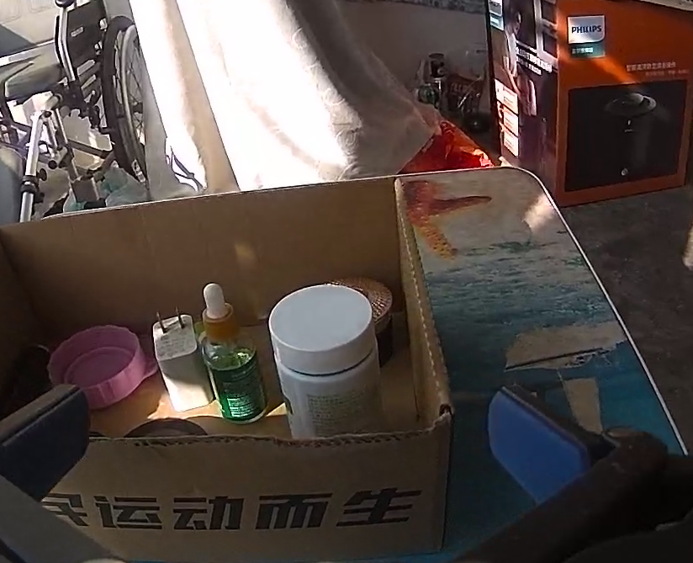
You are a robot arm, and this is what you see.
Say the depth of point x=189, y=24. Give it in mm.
1241
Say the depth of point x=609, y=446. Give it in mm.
90
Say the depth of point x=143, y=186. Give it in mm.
1554
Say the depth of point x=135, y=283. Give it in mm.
470
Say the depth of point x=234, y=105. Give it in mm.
1353
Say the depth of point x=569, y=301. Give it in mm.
483
